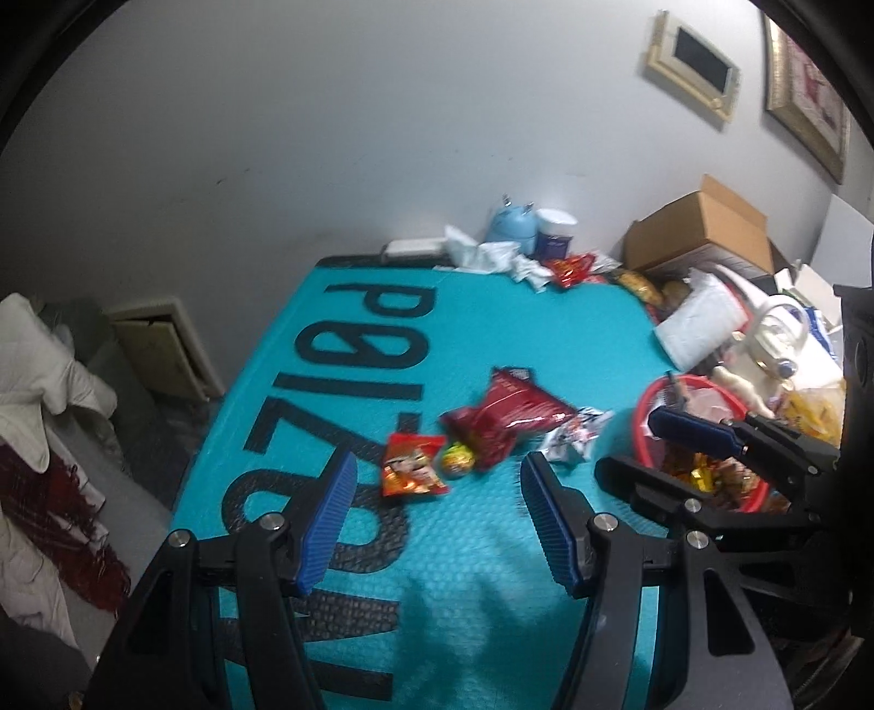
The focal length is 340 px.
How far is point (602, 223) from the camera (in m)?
0.562
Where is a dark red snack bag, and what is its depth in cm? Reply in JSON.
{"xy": [514, 408], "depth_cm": 28.0}
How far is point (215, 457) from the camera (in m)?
0.276
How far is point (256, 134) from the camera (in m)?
0.434
